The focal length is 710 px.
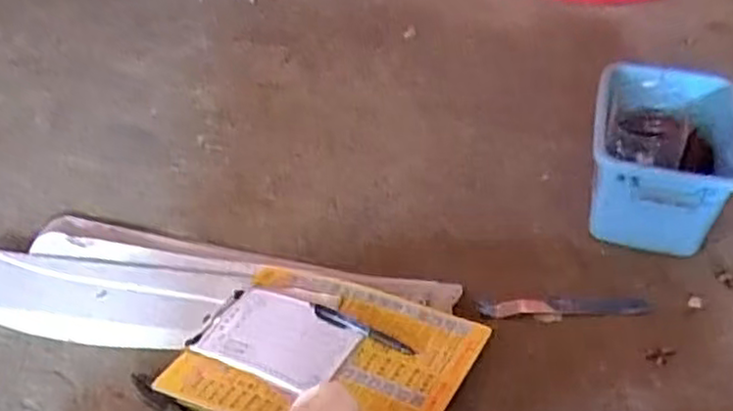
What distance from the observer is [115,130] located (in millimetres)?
1144

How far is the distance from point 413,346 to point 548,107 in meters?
0.674

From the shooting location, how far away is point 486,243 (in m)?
1.022

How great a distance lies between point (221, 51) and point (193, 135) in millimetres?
218

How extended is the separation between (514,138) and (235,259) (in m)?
0.498

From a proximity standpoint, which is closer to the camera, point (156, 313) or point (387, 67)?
point (156, 313)

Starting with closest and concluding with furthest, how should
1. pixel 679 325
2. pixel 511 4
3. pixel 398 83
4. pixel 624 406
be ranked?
pixel 624 406 < pixel 679 325 < pixel 398 83 < pixel 511 4

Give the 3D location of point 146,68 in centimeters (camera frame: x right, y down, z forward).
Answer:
(-38.6, -24.0, 124.8)

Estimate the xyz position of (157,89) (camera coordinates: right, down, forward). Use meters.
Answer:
(-0.361, -0.200, 1.227)

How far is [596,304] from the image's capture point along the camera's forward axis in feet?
3.074

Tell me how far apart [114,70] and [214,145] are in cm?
24.7

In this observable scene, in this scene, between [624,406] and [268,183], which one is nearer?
[624,406]

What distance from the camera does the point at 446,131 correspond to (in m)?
1.156

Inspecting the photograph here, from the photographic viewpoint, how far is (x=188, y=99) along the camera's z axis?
121.7cm

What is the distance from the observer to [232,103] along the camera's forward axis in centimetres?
121.0

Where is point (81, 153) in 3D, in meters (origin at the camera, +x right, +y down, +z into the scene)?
(-0.438, -0.081, 1.095)

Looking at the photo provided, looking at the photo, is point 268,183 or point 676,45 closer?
point 268,183

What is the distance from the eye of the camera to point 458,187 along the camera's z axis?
1070 mm

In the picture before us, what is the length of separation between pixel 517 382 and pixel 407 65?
2.206 feet

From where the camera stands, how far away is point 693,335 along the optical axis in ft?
2.957

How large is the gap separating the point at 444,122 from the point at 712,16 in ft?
2.114

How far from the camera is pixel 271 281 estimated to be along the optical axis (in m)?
0.852

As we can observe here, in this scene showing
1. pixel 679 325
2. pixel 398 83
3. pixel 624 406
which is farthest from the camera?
pixel 398 83
